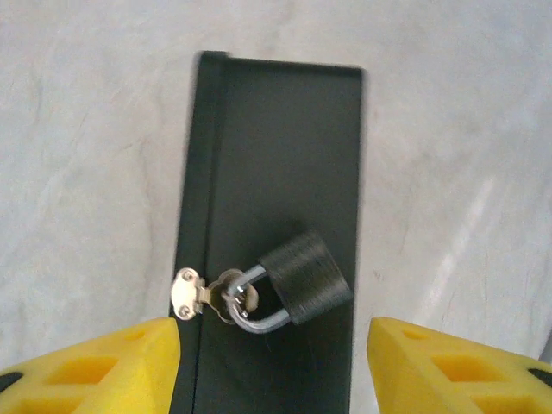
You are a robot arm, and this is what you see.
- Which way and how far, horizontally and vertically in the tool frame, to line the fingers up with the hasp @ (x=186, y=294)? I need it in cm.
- The sideways and vertical offset from the gripper's axis to the hasp @ (x=186, y=294) is 3.9 centimetres left and 2.9 centimetres down.
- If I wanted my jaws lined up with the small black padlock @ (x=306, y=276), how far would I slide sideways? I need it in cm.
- Roughly 1.4 centimetres right for the small black padlock @ (x=306, y=276).
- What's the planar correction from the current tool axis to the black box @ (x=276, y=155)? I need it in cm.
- To center the black box @ (x=276, y=155) on the tool axis, the gripper moves 0.2 centimetres right and 2.4 centimetres up.
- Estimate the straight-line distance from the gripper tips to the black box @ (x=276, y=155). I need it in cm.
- roughly 9.2 centimetres
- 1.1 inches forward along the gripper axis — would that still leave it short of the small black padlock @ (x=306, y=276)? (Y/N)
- Y
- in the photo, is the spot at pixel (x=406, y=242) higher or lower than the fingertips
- In the photo, the spot at pixel (x=406, y=242) appears higher than the fingertips.
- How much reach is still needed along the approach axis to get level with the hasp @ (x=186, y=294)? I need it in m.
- 0.052 metres forward.
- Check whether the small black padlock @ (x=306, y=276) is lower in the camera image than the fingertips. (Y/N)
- N.
